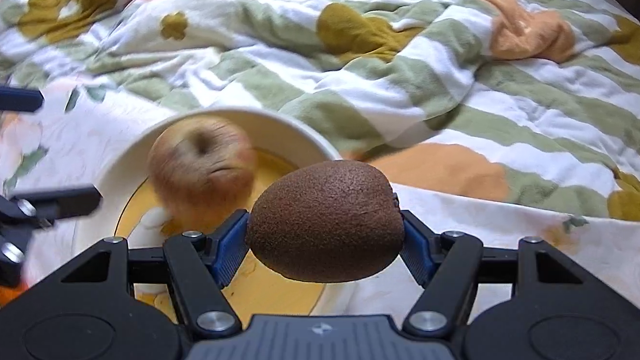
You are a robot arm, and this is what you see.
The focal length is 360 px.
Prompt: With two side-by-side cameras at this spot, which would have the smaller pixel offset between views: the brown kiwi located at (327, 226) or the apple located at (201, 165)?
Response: the apple

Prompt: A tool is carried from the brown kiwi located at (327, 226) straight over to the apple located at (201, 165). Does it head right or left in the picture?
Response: left

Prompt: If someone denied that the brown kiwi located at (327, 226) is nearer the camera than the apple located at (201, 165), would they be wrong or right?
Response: wrong

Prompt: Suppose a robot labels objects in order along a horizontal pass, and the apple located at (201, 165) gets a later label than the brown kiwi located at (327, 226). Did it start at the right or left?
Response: right

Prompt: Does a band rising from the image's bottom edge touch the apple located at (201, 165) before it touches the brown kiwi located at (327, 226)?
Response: no

